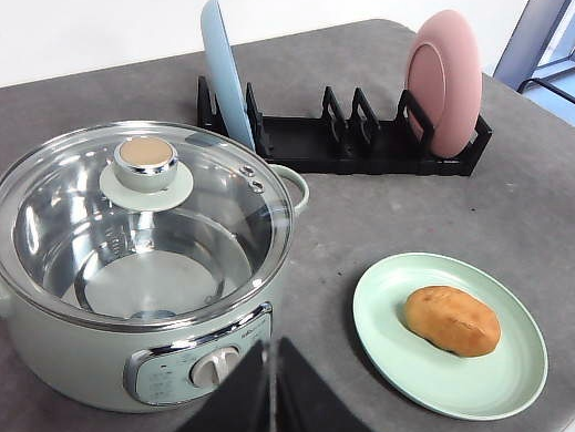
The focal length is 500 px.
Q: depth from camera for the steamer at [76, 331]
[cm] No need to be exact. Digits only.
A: 34
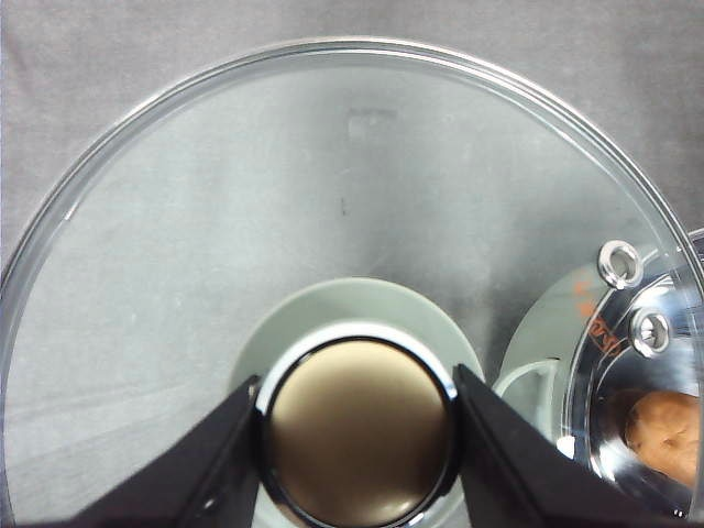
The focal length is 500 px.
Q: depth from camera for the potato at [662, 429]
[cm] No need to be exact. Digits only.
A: 30
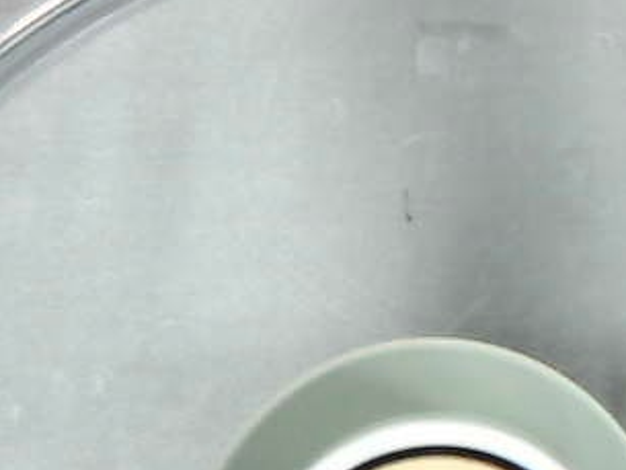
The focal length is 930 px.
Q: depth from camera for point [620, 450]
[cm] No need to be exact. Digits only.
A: 12
